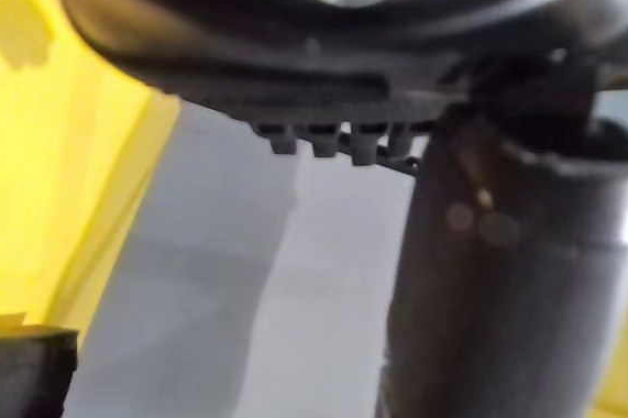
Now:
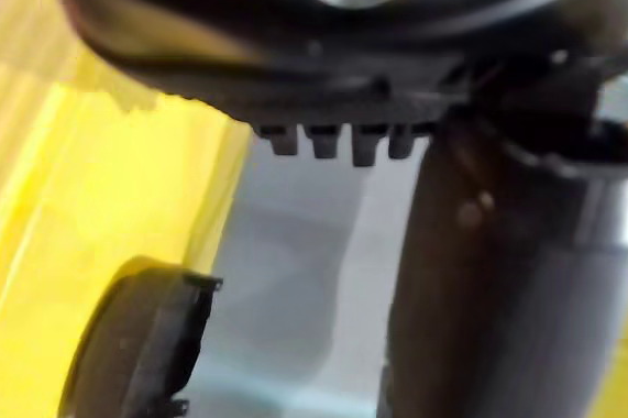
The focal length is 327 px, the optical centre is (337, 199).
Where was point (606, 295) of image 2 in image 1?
on the gripper
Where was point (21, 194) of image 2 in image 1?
out of view
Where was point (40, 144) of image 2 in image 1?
out of view
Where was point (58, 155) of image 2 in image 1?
out of view
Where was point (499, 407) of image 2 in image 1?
on the gripper
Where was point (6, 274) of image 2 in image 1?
out of view
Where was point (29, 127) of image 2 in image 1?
out of view
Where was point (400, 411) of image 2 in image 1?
on the gripper
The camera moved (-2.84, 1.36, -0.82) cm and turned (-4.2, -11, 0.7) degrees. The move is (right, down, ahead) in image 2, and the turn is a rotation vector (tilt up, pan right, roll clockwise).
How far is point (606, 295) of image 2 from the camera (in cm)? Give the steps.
Match in image 1: it moves with the camera, so can't triangulate
Depth by eye ≈ 4.4 cm
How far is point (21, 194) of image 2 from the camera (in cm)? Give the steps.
Match in image 1: out of view, so can't triangulate
Depth by eye ≈ 13.9 cm
